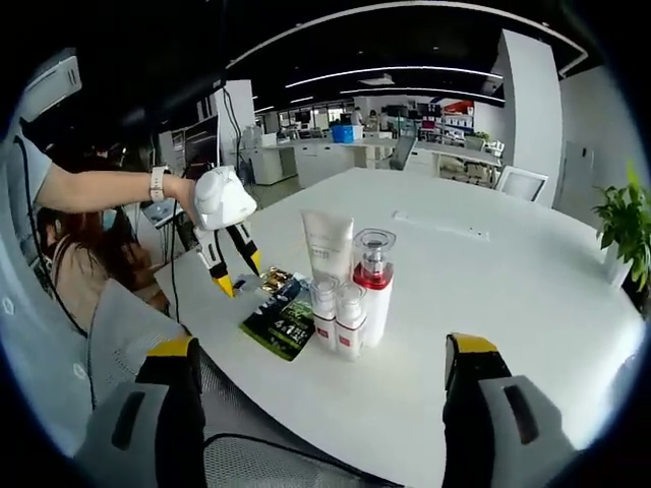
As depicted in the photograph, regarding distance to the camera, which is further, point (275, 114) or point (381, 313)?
point (275, 114)

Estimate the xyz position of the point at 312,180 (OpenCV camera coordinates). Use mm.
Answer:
(-157, -949, 3116)

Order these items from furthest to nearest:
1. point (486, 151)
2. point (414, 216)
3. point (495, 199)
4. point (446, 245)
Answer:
point (486, 151) → point (495, 199) → point (414, 216) → point (446, 245)

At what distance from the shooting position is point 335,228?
20.7 cm

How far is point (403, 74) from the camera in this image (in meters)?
3.883

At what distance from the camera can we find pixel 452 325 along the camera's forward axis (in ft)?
0.887

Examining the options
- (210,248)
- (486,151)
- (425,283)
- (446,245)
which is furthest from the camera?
(486,151)

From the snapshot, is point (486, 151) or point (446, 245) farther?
point (486, 151)

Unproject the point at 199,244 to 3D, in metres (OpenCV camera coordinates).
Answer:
(-0.175, 0.001, 0.269)

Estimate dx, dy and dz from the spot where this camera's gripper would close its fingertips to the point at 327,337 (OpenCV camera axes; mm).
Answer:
(-7, 57, 114)

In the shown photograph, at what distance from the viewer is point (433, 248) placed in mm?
452

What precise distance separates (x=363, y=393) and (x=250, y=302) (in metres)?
0.249

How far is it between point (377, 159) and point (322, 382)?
3.174 metres

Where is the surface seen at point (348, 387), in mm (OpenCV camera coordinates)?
(31, 177, 219)

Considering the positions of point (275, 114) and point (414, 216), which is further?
point (275, 114)

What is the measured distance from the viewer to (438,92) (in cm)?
382.7

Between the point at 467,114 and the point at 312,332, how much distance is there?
608.4 centimetres

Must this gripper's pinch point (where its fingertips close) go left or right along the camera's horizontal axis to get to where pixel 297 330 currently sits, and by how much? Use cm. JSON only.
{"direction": "left", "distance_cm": 5.0}

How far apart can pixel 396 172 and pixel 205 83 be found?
1.013 m

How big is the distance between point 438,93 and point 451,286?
5906 mm

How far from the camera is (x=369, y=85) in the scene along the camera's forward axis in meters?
4.421

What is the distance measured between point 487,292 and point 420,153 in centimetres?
215.5

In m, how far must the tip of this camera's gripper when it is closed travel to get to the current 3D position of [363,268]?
0.094

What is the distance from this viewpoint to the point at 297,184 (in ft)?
11.510

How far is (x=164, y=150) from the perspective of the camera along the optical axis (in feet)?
11.528

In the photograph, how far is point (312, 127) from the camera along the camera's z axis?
4956 millimetres

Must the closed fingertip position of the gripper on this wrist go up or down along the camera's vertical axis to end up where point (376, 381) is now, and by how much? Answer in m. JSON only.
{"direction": "down", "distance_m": 0.116}
